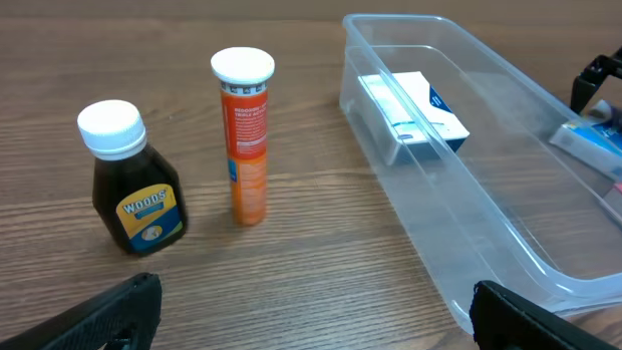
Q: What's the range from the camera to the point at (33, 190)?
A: I'd say 26.7 cm.
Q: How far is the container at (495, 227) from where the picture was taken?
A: 17.4 cm from the camera.
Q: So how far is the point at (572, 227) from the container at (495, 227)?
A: Estimated: 15.6 cm.
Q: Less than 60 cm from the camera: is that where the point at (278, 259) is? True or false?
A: true
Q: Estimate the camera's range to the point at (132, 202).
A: It's 19.8 cm away.
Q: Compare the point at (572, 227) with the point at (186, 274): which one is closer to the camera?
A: That's the point at (186, 274).
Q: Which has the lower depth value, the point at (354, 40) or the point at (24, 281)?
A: That would be the point at (24, 281).
